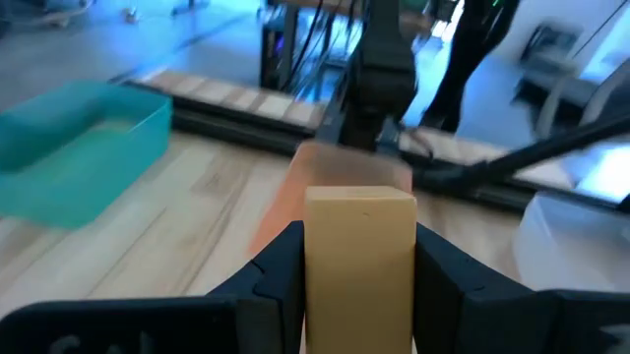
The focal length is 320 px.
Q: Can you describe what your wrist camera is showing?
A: A black gripper holds a tan block above a light wooden table, with a teal bin on the left, a white container on the right, and an orange object and dark robot-like equipment blurred in the background.
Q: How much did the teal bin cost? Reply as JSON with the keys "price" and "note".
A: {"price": null, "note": "The price of the teal bin can't be told from a photo."}
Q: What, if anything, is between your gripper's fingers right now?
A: A tan rectangular block
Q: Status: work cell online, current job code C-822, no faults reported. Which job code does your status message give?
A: C-822
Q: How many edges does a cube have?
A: A cube has 12 edges.
Q: Checking: how far is the tan block near (x=359, y=258) from my camera right now?
A: 8.2 cm
Q: What's the range from the camera to the surface at (x=395, y=306)?
A: 8.3 cm
